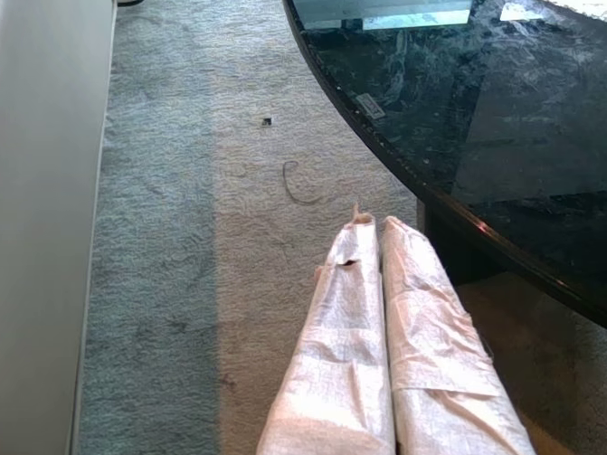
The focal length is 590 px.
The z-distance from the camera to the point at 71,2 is 71.1 centimetres.
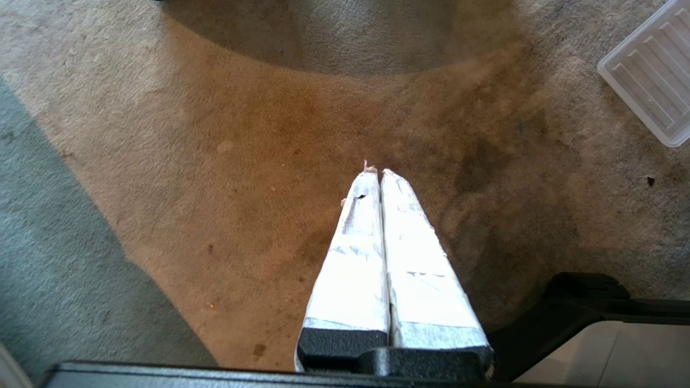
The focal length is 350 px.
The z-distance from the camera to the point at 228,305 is 59.1 centimetres.
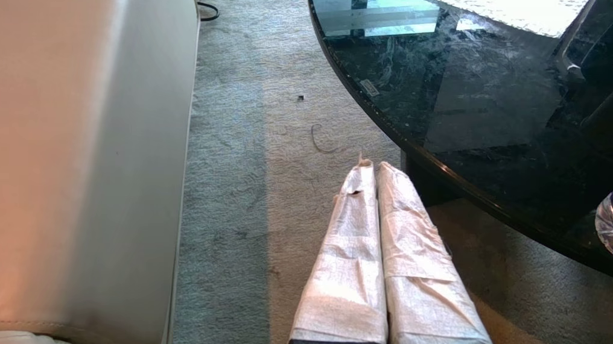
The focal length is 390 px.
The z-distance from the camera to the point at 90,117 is 43.4 centimetres.
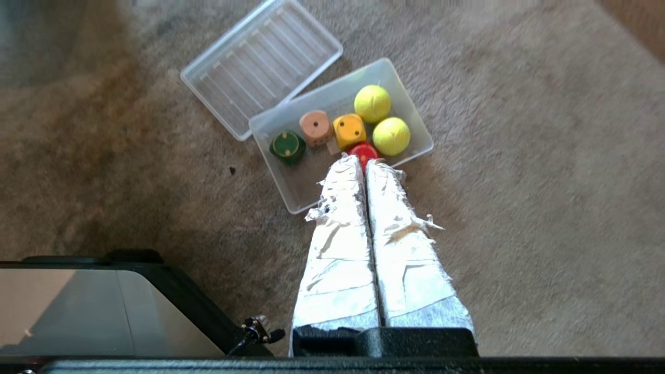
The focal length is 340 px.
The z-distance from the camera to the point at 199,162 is 63.6 centimetres.
